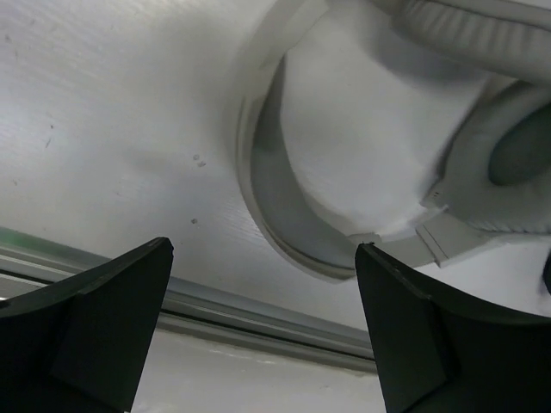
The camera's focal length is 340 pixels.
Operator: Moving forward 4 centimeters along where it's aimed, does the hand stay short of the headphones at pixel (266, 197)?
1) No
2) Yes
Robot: 2) Yes
